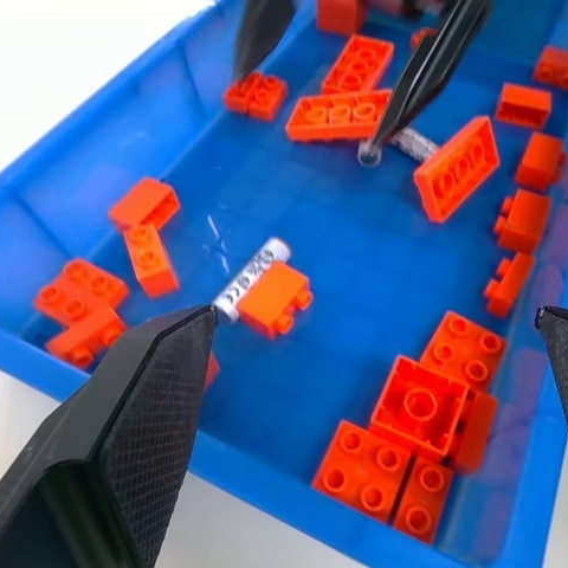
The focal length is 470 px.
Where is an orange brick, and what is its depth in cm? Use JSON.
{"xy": [454, 167], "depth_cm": 25.0}
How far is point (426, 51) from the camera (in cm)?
19.0
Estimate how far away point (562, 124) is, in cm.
29.1
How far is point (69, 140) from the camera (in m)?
0.201
